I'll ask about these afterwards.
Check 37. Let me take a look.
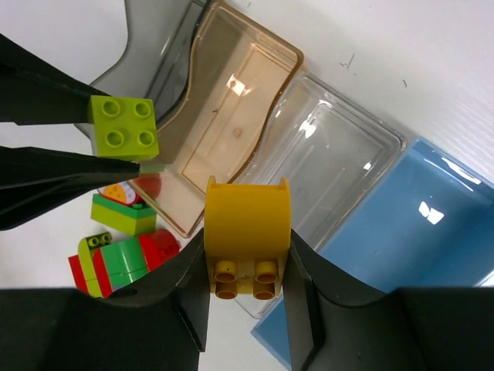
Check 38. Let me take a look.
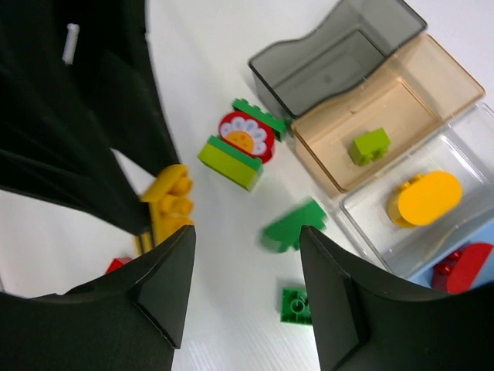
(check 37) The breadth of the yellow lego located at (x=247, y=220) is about 32 millimeters.
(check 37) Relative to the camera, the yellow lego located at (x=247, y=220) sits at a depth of 111 millimeters.
